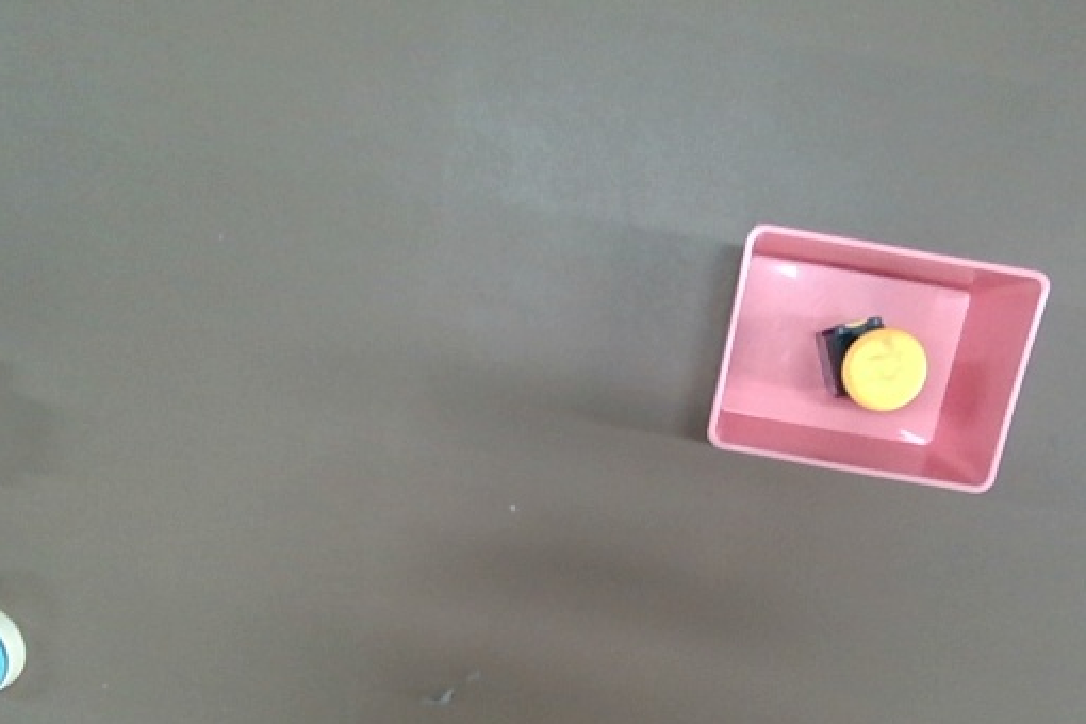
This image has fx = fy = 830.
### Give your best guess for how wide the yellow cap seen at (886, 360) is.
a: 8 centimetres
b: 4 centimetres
b: 4 centimetres

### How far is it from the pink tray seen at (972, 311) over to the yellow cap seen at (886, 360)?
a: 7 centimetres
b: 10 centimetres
b: 10 centimetres

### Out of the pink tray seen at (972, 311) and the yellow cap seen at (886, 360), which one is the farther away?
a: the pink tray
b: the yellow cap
a: the pink tray

